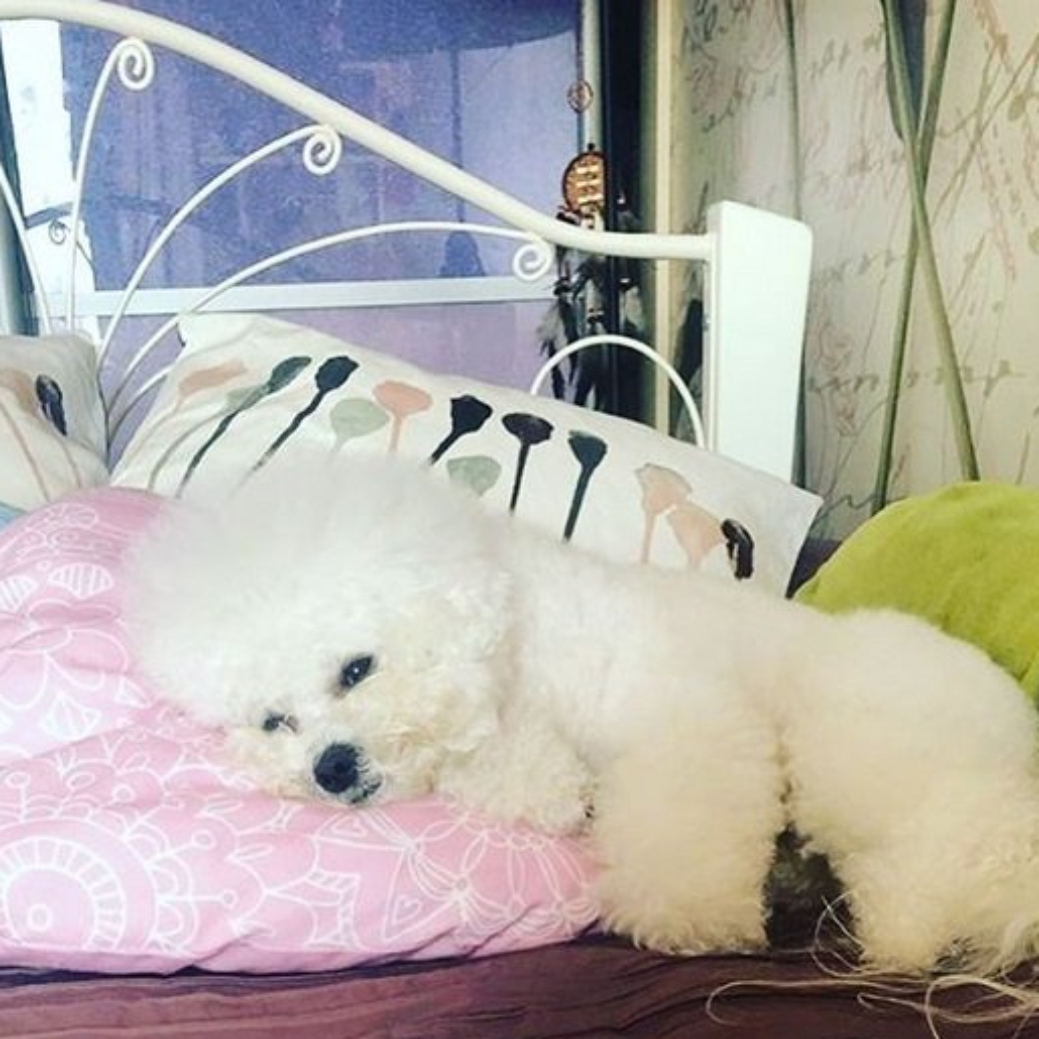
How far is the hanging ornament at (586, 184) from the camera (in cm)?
258.8
